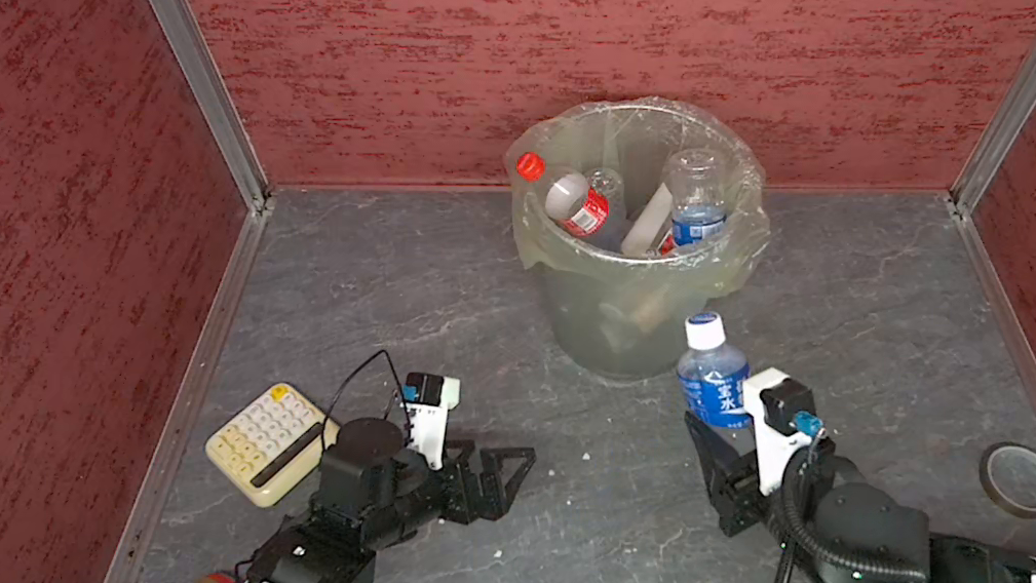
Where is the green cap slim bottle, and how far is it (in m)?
(650, 218), 0.950 m
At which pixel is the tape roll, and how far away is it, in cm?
(1018, 475), 93.1 cm
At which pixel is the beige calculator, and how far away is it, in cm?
(269, 449), 92.4 cm
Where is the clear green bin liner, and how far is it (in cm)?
(647, 188), 96.7 cm
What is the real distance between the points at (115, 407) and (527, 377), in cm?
51.0
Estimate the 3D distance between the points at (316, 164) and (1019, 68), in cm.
109.8
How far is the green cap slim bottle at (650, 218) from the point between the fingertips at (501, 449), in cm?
34.2
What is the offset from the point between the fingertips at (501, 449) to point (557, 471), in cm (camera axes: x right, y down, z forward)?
5.8, 5.6, 11.1
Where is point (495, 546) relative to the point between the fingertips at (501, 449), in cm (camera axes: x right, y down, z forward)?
-1.3, 12.7, 5.1
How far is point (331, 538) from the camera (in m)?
0.645
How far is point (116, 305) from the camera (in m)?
0.915
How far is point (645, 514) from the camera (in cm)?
90.1
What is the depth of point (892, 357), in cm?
104.2
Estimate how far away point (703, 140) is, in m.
0.923
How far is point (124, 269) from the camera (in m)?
0.917
